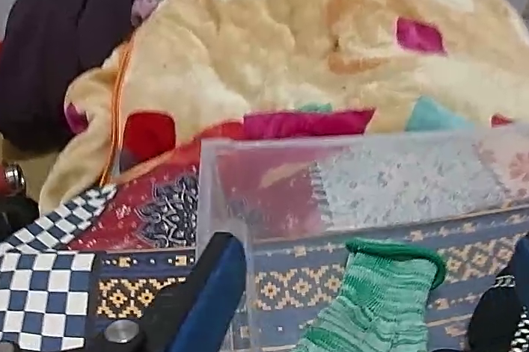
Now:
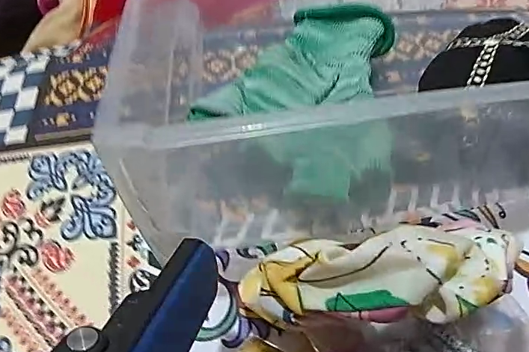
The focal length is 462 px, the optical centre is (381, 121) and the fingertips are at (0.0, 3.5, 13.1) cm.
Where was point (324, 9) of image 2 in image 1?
[377, 239]
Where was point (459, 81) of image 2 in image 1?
[505, 340]
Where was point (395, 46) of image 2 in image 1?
[445, 274]
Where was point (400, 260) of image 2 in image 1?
out of view
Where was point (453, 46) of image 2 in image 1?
[499, 284]
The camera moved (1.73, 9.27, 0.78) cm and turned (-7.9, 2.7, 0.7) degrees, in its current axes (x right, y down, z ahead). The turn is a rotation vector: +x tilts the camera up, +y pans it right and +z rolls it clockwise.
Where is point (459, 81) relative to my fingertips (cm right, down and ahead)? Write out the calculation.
Same point in image 1: (505, 340)
Lens distortion: too large to triangulate
Estimated depth ≈ 21.2 cm
Right of the camera = (x - centre x) * depth / focal length = (459 - 381) * 21.2 / 462 = 3.6 cm
Down from the camera = (y - centre y) * depth / focal length = (81 - 121) * 21.2 / 462 = -1.8 cm
From the fingertips = (right, down, depth) - fingertips = (3.6, -1.8, 21.2) - (0.0, 3.5, 13.1) = (3.6, -5.3, 8.1) cm
Would closing now pinch that exact spot? no
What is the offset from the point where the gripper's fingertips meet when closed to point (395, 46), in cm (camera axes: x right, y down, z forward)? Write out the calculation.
Same point in image 1: (445, 274)
Lens distortion: small
Corrected for the turn = (445, 274) rotated by (7.9, -2.7, -0.7) degrees = (422, 205)
Shift in y = 205 - 46 = 159 px
Pixels from centre = 205 - 121 = 84 px
Depth = (focal length * move down - pixels from centre * move ahead) / shift = (462 * 9.27 - 84 * 0.78) / 159 = (4282.74 - 65.52) / 159 = 4217.22 / 159 = 26.5 cm
Right of the camera = (x - centre x) * depth / focal length = (395 - 381) * 26.5 / 462 = 0.8 cm
Down from the camera = (y - centre y) * depth / focal length = (46 - 121) * 26.5 / 462 = -4.3 cm
From the fingertips = (right, down, depth) - fingertips = (0.8, -4.3, 26.5) - (0.0, 3.5, 13.1) = (0.8, -7.8, 13.4) cm
Would closing now pinch that exact spot? no
